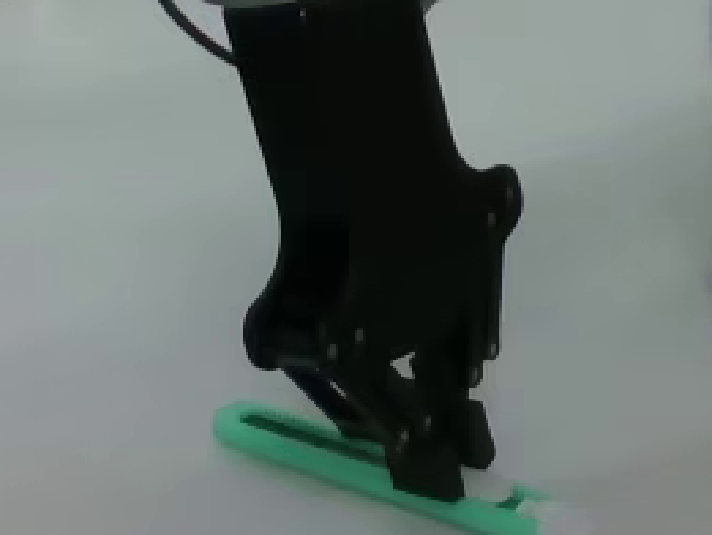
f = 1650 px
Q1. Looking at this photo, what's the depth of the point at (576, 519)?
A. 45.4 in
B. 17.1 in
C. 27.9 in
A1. B.

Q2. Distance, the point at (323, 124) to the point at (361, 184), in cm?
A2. 1.7 cm

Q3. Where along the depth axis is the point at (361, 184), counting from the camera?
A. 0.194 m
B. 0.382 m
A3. B.

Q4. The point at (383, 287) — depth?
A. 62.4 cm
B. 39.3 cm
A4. B.

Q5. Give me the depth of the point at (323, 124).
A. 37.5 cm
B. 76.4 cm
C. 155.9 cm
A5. A.

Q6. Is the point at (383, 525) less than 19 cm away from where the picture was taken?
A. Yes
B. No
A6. B.

